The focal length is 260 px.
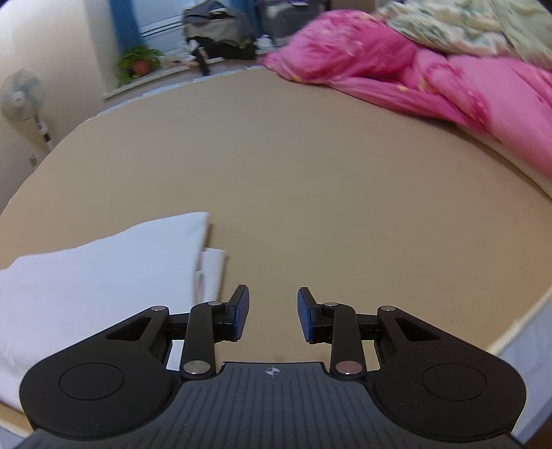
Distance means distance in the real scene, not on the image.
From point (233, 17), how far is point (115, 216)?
7.141 feet

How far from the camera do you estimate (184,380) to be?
5.5 centimetres

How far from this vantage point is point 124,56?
164.2cm

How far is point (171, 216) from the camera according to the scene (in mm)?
390

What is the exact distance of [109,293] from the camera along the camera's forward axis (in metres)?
0.280

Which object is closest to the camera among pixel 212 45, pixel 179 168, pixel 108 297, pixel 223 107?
pixel 108 297

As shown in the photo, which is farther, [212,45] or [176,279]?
[212,45]

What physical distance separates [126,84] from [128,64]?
0.269 meters

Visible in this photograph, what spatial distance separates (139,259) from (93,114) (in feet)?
7.003

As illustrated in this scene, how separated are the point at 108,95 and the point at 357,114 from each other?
6.605ft

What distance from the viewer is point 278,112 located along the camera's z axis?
666 millimetres

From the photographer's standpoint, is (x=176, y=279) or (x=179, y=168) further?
(x=179, y=168)

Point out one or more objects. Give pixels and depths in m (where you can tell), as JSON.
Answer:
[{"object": "pink quilt", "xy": [431, 79], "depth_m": 0.546}, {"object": "potted plant", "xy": [137, 64], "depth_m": 1.709}, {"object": "bare sheet", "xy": [345, 190], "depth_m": 0.395}, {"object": "standing fan", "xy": [20, 96]}]

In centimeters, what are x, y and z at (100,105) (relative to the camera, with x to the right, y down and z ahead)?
(-144.6, -106.4, 159.6)

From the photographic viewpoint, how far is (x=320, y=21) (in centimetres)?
89.2

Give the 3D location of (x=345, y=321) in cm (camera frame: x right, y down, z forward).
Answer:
(2.5, 3.1, 8.6)

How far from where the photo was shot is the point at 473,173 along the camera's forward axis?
0.411 meters

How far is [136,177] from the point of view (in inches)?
19.76
